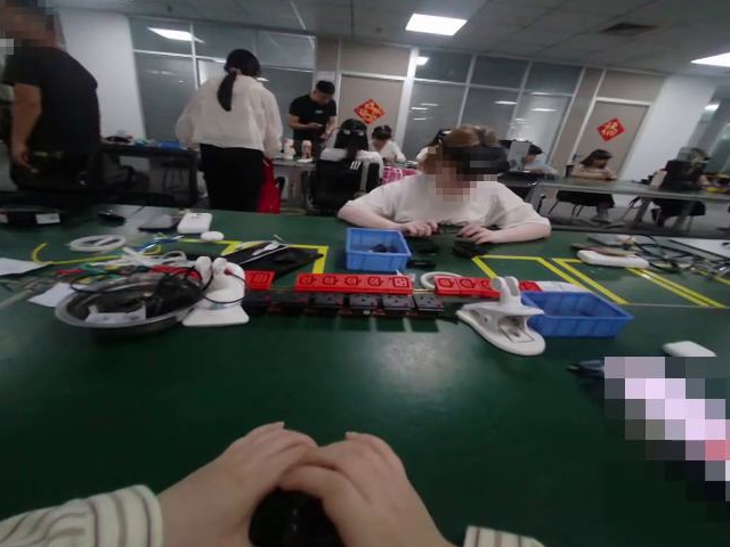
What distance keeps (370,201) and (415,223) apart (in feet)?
0.851

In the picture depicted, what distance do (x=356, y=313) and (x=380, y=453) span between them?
30.1cm

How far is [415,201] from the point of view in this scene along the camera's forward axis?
1.135 meters

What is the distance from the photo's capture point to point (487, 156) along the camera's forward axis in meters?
0.893

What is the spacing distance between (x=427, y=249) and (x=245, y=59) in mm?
1824

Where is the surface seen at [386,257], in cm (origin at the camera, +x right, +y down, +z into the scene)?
(4.3, -4.5, 71.2)

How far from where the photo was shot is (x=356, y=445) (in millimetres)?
269

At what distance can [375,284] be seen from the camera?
0.601 m

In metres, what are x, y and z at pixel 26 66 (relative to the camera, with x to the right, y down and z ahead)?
(-1.441, -1.171, 1.407)

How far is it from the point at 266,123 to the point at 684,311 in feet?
6.675

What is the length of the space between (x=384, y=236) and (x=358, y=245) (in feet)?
0.242

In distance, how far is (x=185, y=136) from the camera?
6.408 feet

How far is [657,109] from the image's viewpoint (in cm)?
544.6

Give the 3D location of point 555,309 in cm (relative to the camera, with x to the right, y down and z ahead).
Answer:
(32.8, 7.9, 62.0)

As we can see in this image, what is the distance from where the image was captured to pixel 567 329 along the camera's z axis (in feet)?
1.799

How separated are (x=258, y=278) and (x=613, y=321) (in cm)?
56.0

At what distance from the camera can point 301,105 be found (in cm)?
327.1

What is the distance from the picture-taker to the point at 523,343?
521mm
